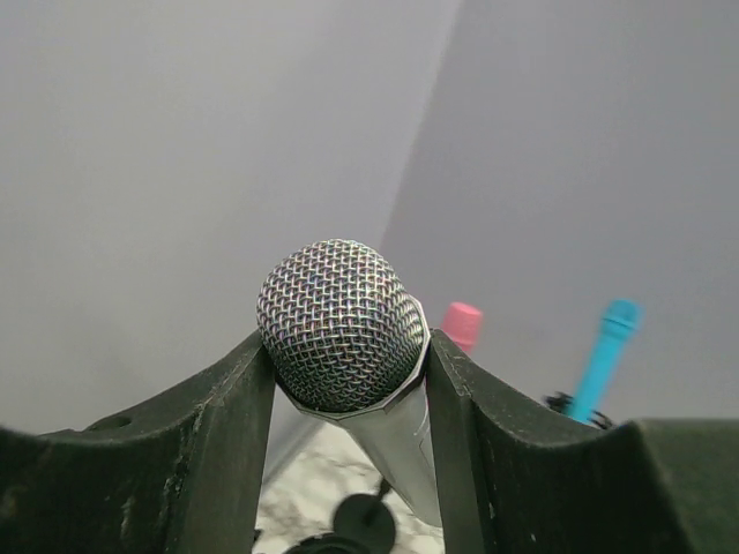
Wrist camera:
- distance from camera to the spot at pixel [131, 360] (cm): 38.5
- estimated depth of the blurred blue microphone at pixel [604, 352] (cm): 62.4
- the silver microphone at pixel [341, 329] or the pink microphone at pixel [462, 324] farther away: pink microphone
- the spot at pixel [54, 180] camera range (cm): 27.2
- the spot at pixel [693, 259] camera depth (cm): 67.0
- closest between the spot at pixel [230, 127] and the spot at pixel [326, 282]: spot at pixel [326, 282]
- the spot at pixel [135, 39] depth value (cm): 28.2
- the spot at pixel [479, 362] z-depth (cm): 88.0
